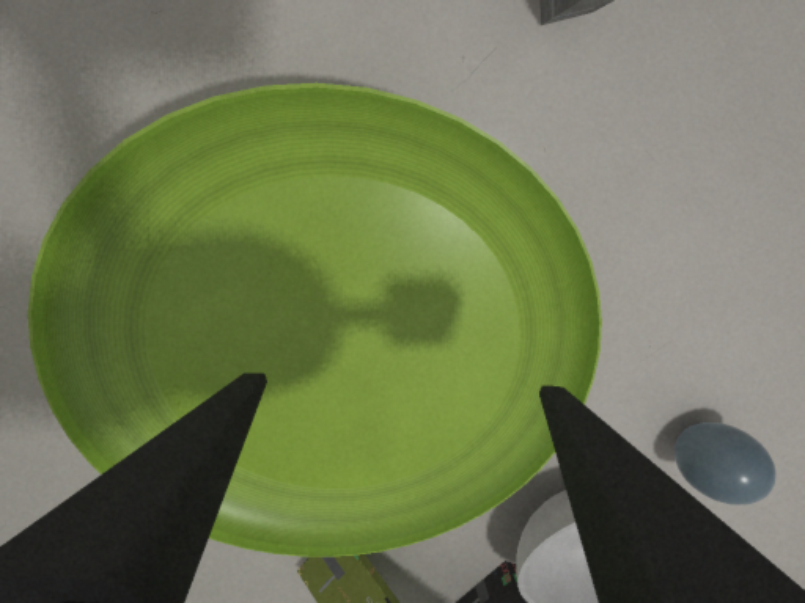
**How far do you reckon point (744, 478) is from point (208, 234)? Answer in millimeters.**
260mm

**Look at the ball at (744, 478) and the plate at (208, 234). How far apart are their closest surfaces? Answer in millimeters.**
80mm

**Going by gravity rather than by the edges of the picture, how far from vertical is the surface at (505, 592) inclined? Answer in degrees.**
1 degree

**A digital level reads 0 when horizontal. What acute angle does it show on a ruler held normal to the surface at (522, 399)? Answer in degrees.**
66 degrees

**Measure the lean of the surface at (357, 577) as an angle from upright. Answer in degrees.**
49 degrees

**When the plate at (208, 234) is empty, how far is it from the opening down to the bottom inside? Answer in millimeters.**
19mm

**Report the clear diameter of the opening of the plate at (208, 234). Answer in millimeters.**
206mm

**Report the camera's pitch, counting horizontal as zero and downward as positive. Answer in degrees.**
64 degrees

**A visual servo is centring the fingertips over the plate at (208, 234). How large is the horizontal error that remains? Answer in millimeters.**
34mm

